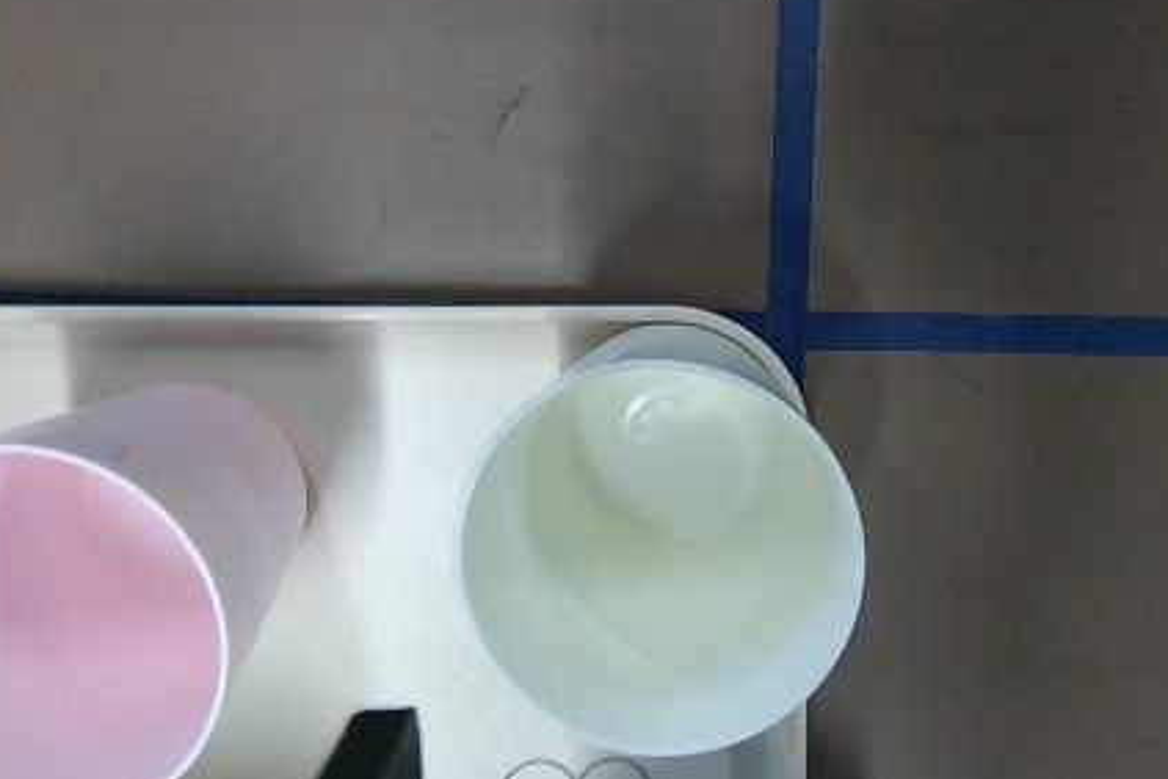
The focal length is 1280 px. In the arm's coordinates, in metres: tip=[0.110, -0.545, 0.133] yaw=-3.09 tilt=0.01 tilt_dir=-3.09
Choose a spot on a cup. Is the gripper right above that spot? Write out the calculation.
Cup: at (59, 587)
Where the gripper would land: (772, 434)
Error right in the picture ≈ -0.168 m
Error up in the picture ≈ -0.027 m
Picture right, in the arm's axes = (cos(yaw), sin(yaw)) = (cos(-3.09), sin(-3.09)) = (-0.999, -0.052)
Picture up, in the arm's axes = (-sin(yaw), cos(yaw)) = (0.052, -0.999)
Move = error right × picture right + error up × picture up = -0.168 × (-0.999, -0.052) + (-0.027) × (0.052, -0.999) = (0.166, 0.036) m
Target = tip + move = (0.110, -0.545) + (0.166, 0.036) = (0.276, -0.509) m
Distance to move = √(0.166² + 0.036²) = 0.170 m
Lined up (within 0.02 m)? 0.170 ≥ 0.02, so no
